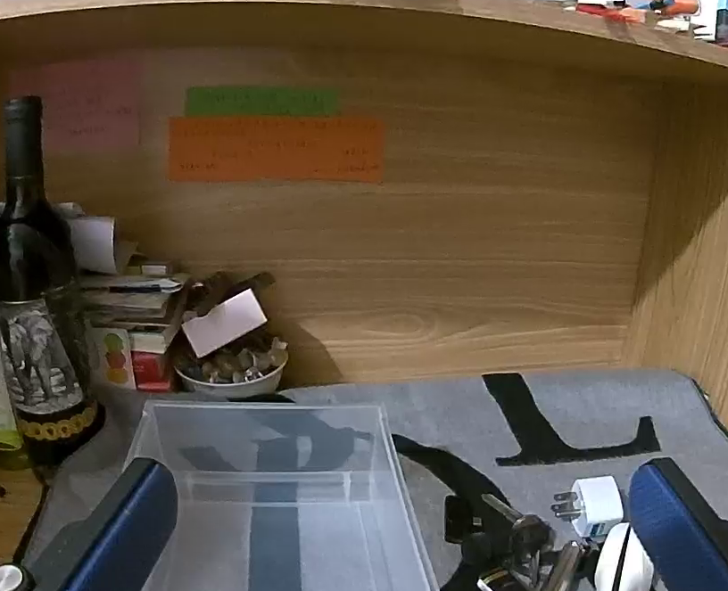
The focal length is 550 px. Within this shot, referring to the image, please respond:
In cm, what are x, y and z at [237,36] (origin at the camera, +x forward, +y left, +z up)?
(40.6, 10.6, 21.2)

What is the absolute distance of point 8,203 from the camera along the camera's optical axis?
31.8 cm

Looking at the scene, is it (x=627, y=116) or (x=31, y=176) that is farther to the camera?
(x=627, y=116)

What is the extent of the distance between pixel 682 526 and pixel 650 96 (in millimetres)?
596

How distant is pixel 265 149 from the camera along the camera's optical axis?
507 millimetres

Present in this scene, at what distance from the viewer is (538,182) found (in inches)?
21.92

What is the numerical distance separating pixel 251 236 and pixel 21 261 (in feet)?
0.81

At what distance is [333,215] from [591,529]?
1.210ft

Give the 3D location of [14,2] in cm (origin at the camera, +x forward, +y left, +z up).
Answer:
(24.0, 21.0, 17.3)

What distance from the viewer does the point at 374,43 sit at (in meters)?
0.44

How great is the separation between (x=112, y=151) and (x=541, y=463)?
48.6 centimetres

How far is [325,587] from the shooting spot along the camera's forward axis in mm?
297

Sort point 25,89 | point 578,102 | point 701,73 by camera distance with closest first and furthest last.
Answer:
point 701,73 → point 25,89 → point 578,102

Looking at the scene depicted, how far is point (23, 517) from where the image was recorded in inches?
13.09

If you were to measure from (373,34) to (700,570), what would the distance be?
1.333ft

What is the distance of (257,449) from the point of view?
366mm

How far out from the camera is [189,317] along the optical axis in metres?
0.47

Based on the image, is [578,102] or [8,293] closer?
[8,293]

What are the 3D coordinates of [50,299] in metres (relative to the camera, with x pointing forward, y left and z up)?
(0.330, 0.214, -0.001)

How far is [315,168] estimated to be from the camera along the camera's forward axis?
0.52 metres

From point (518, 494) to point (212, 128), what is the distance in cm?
42.1

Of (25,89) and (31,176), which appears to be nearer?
(31,176)

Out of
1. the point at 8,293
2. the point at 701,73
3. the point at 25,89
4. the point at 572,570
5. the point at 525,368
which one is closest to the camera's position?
the point at 572,570
